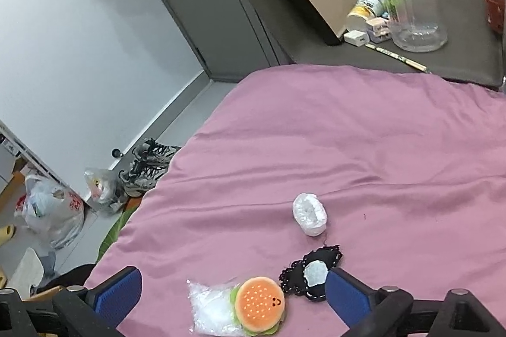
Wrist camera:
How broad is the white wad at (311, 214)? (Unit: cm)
approx. 3.1cm
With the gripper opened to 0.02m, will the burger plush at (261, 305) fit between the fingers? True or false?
false
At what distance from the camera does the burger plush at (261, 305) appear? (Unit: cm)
approx. 29.5cm
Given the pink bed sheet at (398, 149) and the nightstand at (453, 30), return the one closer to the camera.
the pink bed sheet
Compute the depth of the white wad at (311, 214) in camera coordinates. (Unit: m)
approx. 0.319m
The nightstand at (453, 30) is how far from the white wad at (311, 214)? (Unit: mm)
approx. 524mm
